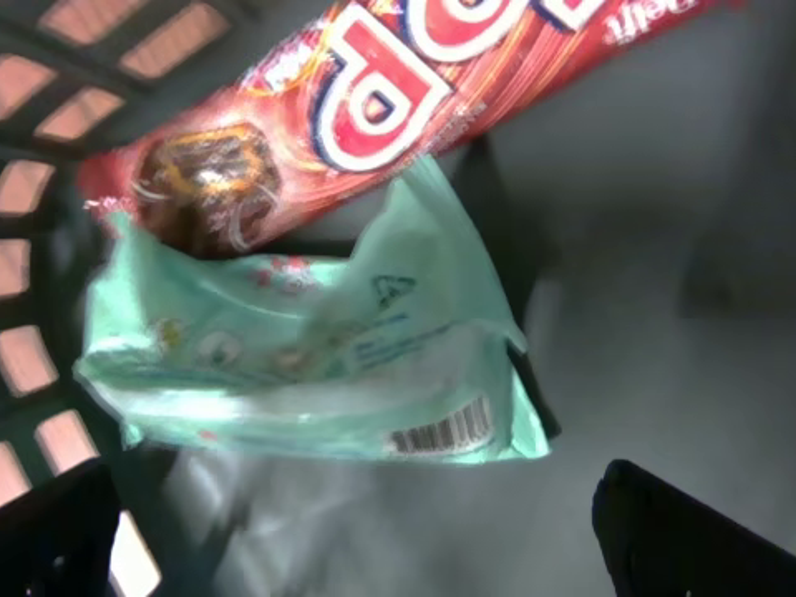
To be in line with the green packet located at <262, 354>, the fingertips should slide 2 centimeters left.
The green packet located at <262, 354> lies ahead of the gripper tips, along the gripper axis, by 4 centimeters.
